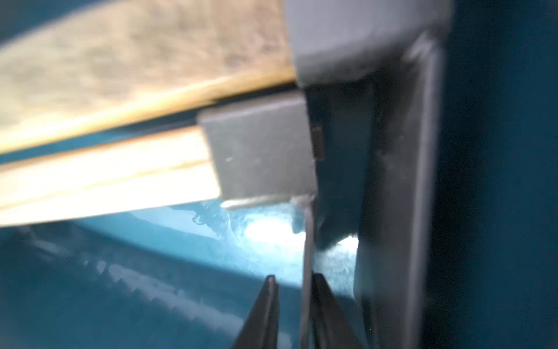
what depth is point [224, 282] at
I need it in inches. 5.6 inches.
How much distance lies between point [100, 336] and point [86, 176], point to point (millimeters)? 153 millimeters.
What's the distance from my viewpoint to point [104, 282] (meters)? 0.178 meters.
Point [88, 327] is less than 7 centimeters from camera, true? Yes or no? No.
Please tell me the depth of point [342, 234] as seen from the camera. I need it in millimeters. 106 millimeters.
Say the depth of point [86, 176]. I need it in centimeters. 6.9 centimeters.
